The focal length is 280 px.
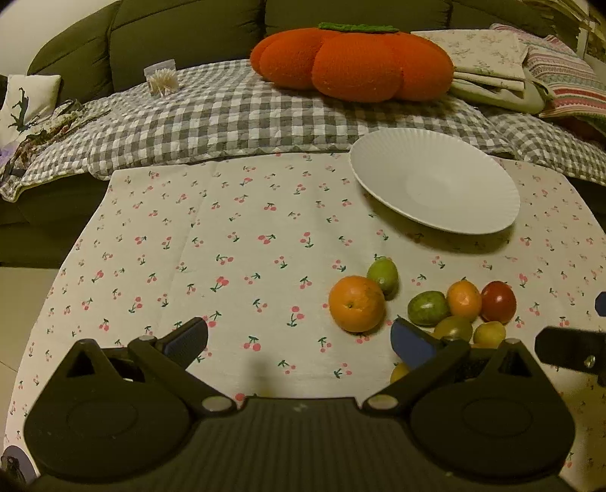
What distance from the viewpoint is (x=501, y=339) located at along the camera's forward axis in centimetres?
17.5

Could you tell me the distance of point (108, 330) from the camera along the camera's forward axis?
216 mm

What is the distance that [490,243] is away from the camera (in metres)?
0.26

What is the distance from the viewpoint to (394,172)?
1.077 ft

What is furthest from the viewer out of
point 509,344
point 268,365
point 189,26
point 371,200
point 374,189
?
point 189,26

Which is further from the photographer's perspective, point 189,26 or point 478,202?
point 189,26

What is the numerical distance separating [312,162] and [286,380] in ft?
0.91

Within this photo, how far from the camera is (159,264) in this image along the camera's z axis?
266 mm

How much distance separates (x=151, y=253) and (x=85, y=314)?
0.10 meters

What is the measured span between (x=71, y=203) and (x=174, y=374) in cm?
58.2

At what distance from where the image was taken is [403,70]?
0.32 meters

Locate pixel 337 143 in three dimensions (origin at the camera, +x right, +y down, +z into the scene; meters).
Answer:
(0.052, -0.153, 0.366)

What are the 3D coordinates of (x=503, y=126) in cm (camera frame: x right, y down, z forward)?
(42.8, -26.8, 43.0)

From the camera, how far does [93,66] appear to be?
64.4 cm

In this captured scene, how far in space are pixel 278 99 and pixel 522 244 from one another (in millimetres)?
391

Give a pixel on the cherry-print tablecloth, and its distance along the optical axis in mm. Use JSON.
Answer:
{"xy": [235, 235], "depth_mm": 288}

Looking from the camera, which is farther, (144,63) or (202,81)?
(144,63)

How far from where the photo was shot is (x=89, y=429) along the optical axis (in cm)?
4.0
